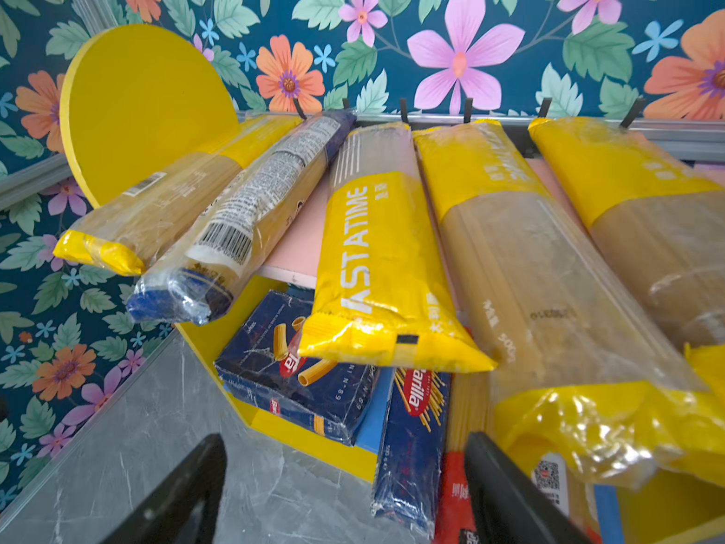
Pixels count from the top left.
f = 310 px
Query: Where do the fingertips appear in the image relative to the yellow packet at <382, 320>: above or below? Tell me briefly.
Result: The fingertips appear below the yellow packet at <382, 320> in the image.
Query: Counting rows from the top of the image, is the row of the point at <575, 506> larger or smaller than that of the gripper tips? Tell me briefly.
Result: The row number is larger for the point at <575, 506>.
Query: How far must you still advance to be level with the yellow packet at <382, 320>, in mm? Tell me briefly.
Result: 55 mm or so.
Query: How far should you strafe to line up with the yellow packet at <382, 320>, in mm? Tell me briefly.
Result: Probably 20 mm right.
